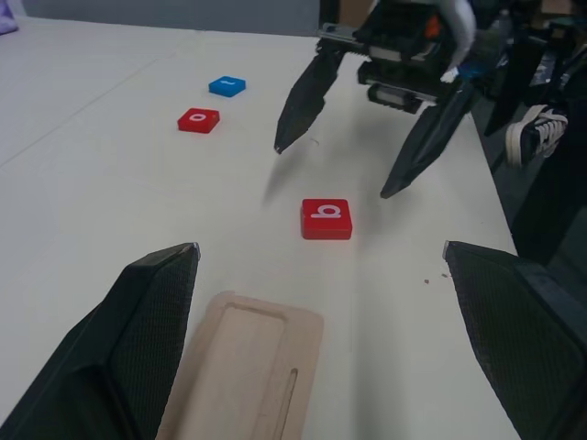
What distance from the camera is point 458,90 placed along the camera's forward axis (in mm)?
188

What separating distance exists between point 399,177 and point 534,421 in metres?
0.14

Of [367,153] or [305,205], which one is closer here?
[305,205]

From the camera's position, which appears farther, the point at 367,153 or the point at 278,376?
the point at 367,153

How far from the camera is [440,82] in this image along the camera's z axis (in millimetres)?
203

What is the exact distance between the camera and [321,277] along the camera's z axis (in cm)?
21.1

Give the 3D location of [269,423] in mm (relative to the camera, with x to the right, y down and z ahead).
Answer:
(-10, 84, 148)

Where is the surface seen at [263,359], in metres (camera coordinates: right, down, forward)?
(-0.014, 0.065, 0.169)

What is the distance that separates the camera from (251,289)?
0.662 ft

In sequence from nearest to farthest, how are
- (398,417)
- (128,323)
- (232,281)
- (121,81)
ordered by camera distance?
(128,323) < (398,417) < (232,281) < (121,81)

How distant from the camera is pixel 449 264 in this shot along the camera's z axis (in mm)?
101

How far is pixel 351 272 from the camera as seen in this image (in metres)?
0.21

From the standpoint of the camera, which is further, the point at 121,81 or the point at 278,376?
the point at 121,81

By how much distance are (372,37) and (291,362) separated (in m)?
0.17

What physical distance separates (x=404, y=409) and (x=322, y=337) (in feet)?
0.16

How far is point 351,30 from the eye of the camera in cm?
21.0

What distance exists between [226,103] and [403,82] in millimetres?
226

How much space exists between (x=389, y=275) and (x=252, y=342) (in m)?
0.09

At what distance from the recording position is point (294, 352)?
0.566 ft

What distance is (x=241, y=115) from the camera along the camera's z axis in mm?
366

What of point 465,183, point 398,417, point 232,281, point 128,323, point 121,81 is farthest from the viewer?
point 121,81

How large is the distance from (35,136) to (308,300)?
0.30m

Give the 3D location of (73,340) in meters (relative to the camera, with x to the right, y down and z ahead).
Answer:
(-0.037, 0.020, 0.060)
